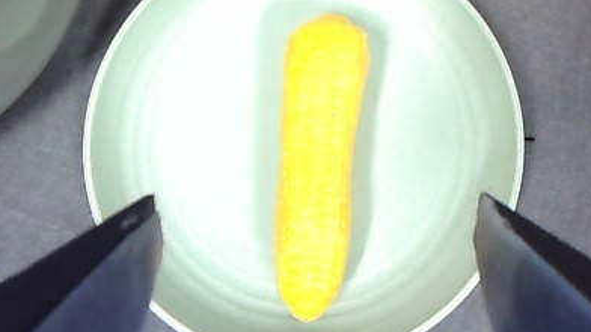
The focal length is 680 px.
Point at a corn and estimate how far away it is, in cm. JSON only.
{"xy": [326, 64], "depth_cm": 30.2}
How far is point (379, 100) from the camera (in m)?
0.336
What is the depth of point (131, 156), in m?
0.327
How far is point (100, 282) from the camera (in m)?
0.096
